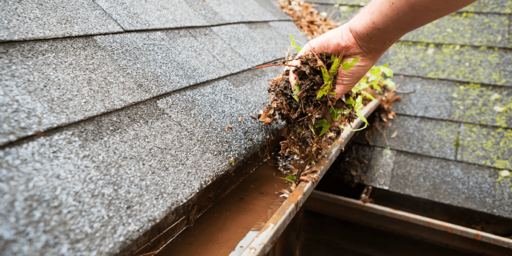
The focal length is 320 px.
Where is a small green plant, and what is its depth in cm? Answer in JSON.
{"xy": [329, 75], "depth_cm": 42.4}
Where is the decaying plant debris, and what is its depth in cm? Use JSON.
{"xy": [316, 106], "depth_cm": 43.7}
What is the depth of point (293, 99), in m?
0.444
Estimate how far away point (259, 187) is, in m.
0.433
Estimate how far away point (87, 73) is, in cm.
35.5
